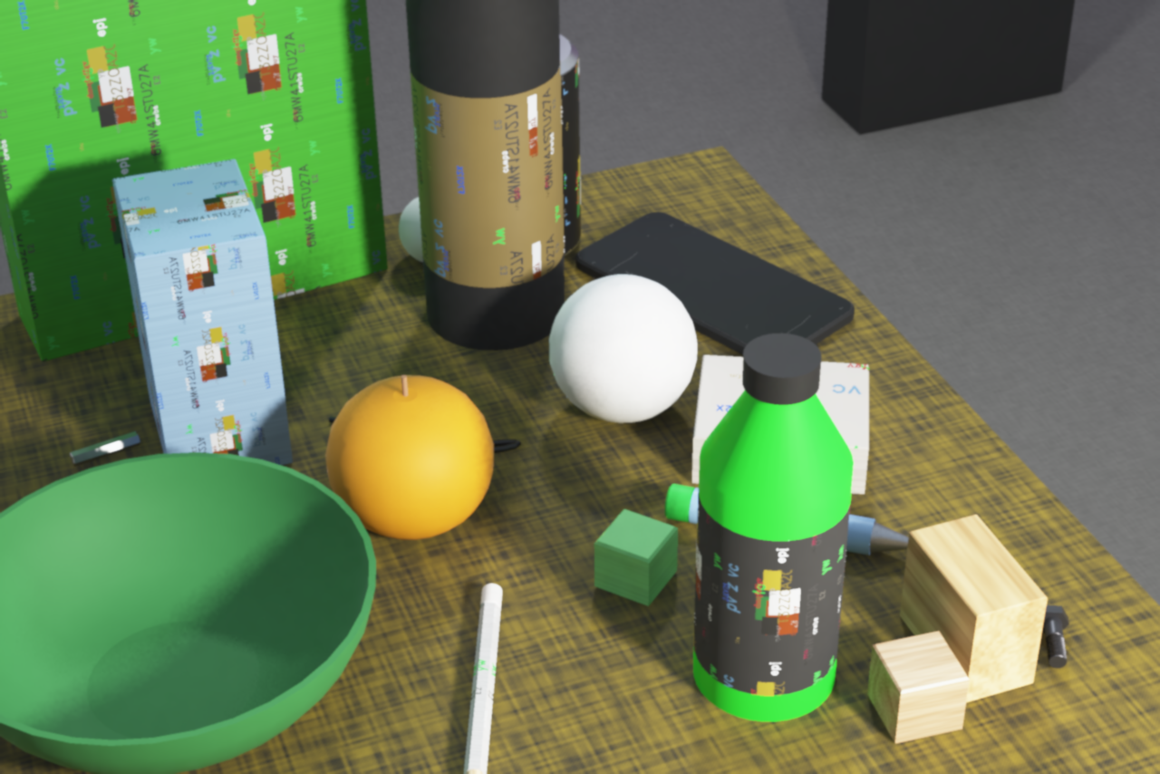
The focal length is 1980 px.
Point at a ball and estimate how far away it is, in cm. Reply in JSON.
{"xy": [623, 348], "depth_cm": 95.3}
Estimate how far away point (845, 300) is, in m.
1.076
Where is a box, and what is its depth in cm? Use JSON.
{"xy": [205, 311], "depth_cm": 91.2}
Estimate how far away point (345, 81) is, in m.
1.045
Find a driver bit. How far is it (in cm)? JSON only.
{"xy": [104, 449], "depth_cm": 98.0}
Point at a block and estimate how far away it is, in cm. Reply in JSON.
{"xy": [917, 687], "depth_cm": 80.3}
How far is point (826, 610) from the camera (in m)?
0.804
